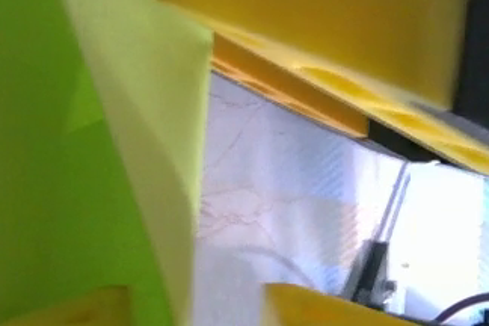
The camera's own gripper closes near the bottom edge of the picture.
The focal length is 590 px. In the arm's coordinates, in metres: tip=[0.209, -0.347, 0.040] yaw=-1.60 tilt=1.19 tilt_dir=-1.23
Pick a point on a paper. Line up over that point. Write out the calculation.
Paper: at (56, 225)
Spot straight below the gripper: (188, 315)
Error right in the image ≈ -0.011 m
Error up in the image ≈ 0.017 m
Image right, in the arm's axes = (cos(yaw), sin(yaw)) = (cos(-1.60), sin(-1.60)) = (-0.029, -1.000)
Image up, in the arm's axes = (-sin(yaw), cos(yaw)) = (1.000, -0.029)
Move = error right · image right + error up · image up = -0.011 · (-0.029, -1.000) + 0.017 · (1.000, -0.029) = (0.017, 0.011) m
New position = tip + move = (0.209, -0.347) + (0.017, 0.011) = (0.226, -0.336) m
Length of the move = √(0.017² + 0.011²) = 0.02025 m
Lined up before the move (within 0.02 m)? 0.02025 ≥ 0.02, so no
